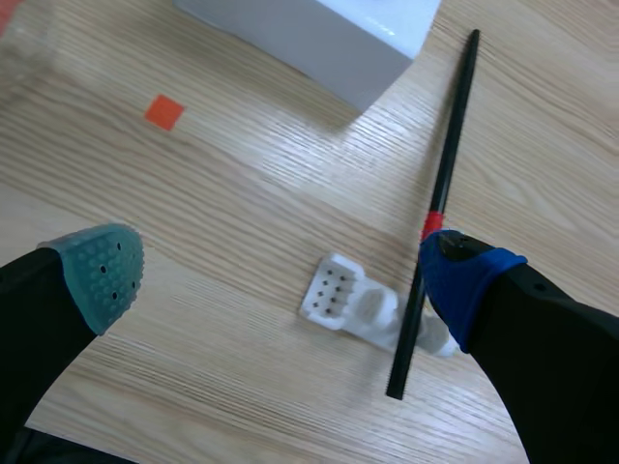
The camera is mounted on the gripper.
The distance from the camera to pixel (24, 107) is 0.232 meters.
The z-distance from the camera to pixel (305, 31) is 0.231 meters.
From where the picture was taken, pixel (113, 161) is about 0.242 meters away.
